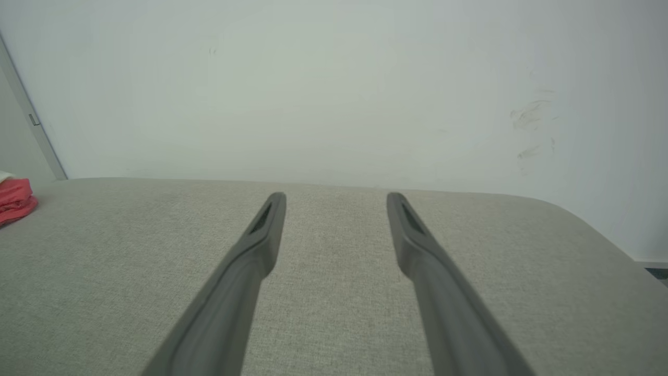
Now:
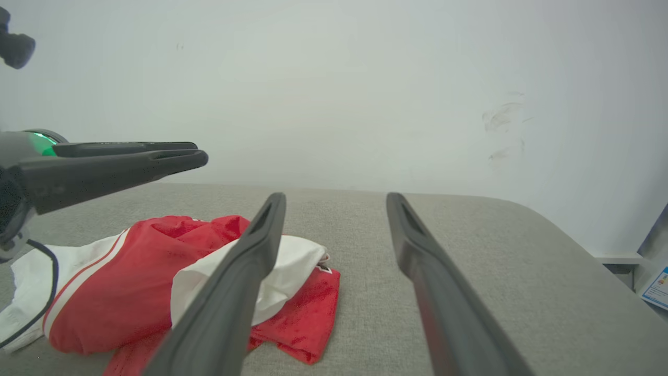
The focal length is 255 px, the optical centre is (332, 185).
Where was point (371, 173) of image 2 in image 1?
[395, 172]
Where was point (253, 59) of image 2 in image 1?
[282, 61]
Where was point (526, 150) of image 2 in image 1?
[556, 148]
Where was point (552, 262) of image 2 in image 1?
[586, 260]
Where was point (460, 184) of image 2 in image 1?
[486, 183]
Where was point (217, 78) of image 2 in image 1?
[247, 79]
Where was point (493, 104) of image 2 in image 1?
[522, 101]
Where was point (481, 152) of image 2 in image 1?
[509, 151]
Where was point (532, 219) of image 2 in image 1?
[563, 217]
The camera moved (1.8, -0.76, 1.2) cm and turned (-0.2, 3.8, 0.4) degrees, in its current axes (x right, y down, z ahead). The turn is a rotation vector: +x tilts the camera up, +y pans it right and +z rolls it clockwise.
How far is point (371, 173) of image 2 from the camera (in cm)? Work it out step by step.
Match in image 1: (395, 172)
Lens distortion: small
Corrected for the turn = (395, 172) rotated by (0.2, -3.8, -0.4) degrees = (377, 171)
Parallax in x = 377 - 371 = 6 px, too small to triangulate
Estimated depth ≈ 65.2 cm
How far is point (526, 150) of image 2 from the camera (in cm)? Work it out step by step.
Match in image 1: (556, 148)
Lens distortion: too large to triangulate
Estimated depth ≈ 59.3 cm
